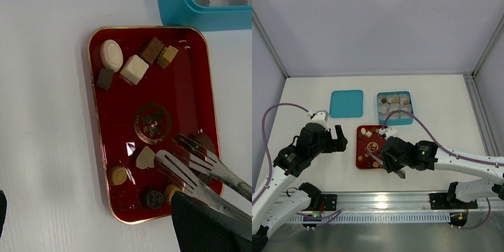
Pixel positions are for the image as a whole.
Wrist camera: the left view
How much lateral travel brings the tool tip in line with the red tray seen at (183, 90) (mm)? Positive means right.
127
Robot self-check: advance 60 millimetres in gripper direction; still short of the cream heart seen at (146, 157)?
Yes.
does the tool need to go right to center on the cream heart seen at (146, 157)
Yes.
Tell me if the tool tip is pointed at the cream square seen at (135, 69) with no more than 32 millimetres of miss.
No.
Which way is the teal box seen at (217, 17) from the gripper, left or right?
right
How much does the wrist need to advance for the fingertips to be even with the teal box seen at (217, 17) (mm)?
281
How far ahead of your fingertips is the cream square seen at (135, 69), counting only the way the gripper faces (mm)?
223
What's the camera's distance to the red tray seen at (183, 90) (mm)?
369
